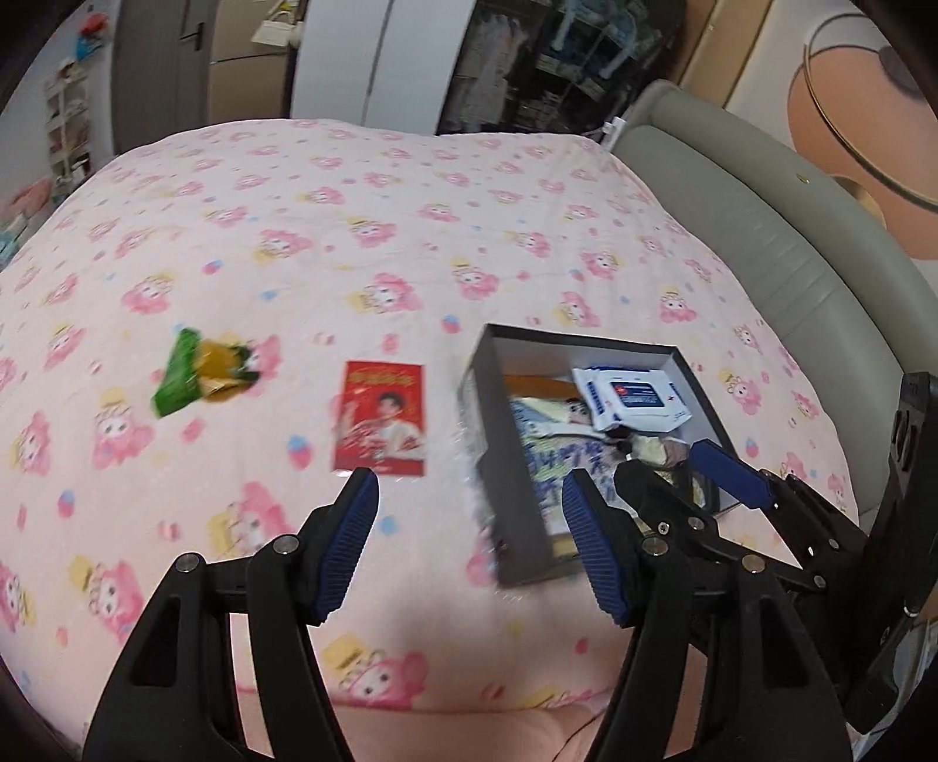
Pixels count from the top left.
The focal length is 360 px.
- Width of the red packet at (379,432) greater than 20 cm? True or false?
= false
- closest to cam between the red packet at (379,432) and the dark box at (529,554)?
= dark box
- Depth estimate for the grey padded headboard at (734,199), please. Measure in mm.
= 720
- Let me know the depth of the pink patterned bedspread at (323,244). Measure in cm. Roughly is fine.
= 50
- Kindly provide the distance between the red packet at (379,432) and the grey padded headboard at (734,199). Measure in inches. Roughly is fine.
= 43
